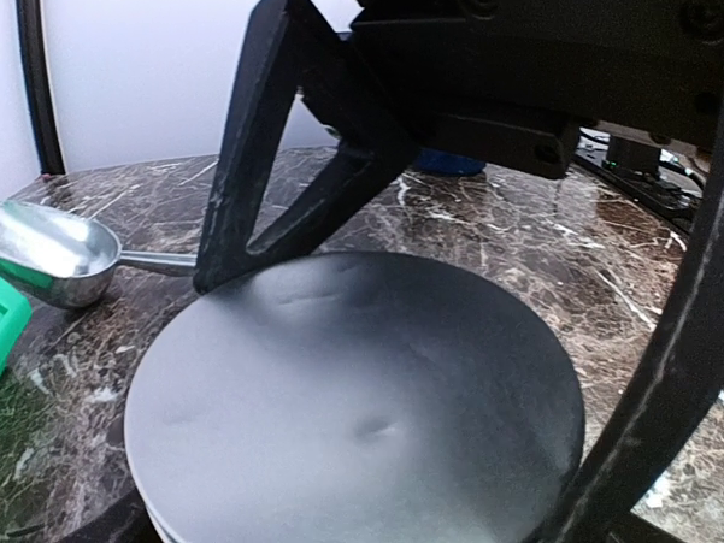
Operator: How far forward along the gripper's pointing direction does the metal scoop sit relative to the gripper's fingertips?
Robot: 11.0 cm
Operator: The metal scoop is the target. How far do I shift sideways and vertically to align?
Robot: 16.7 cm to the left, 1.0 cm up
